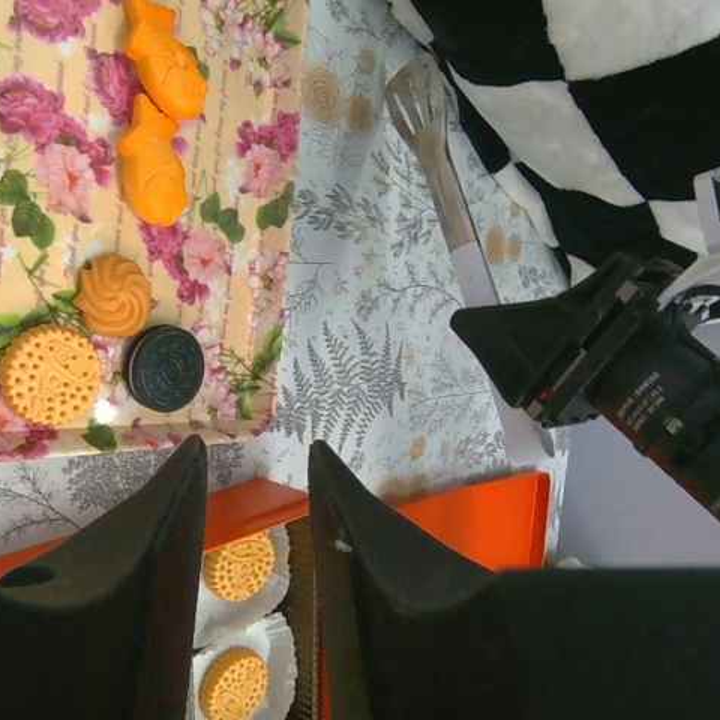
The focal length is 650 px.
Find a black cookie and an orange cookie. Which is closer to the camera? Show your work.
Black cookie: pixel (165, 353), depth ≈ 34.2 cm
Orange cookie: pixel (51, 368), depth ≈ 29.9 cm
Depths: 29.9 < 34.2
Closer to the camera: orange cookie
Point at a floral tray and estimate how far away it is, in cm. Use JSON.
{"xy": [24, 81], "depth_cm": 28.8}
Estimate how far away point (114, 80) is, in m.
0.317
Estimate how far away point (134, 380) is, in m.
0.333
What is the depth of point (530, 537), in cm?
72.8
